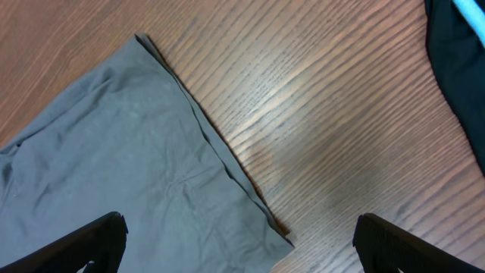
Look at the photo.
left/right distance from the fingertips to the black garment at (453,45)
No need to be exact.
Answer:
185 mm to the right
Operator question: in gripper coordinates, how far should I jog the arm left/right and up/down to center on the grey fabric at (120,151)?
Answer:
147 mm to the left, 70 mm down
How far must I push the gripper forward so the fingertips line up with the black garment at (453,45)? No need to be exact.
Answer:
approximately 155 mm
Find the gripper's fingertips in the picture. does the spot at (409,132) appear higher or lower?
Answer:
higher
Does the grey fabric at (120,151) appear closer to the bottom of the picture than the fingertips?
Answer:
no
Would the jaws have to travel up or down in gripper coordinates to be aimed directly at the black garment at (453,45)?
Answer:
up
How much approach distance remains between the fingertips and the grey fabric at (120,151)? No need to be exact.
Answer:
approximately 190 mm
